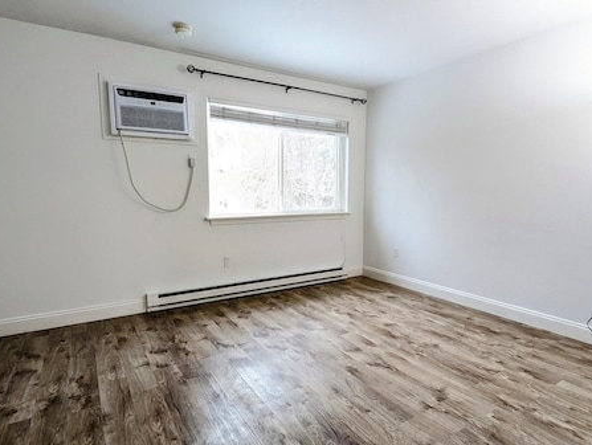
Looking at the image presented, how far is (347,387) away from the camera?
1944 millimetres

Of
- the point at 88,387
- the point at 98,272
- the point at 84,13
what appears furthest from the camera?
the point at 98,272

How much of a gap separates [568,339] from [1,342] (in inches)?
167

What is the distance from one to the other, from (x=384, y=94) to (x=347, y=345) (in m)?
2.93

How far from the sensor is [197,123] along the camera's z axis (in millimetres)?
3215

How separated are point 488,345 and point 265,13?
9.36ft

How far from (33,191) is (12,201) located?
15 cm

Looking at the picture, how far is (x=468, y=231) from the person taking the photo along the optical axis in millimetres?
3238

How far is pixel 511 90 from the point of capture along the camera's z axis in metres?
2.84

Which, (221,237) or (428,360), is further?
(221,237)

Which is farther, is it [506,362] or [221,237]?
[221,237]

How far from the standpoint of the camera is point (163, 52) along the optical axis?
9.97 feet

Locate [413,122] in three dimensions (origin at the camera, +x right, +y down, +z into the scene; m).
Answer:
(1.29, -1.09, 3.70)

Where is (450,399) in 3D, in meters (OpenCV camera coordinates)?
(0.84, 0.96, 1.82)

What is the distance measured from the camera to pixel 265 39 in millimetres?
2796

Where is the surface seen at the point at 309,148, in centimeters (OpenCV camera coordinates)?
(16, -87, 402)

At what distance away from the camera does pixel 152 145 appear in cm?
305

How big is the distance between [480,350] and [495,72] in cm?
233

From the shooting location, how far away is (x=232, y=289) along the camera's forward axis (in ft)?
11.5

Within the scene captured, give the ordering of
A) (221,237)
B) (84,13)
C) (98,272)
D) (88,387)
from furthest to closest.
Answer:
(221,237) → (98,272) → (84,13) → (88,387)

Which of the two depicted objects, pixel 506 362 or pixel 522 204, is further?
pixel 522 204

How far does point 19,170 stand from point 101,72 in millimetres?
987

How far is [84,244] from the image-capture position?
112 inches
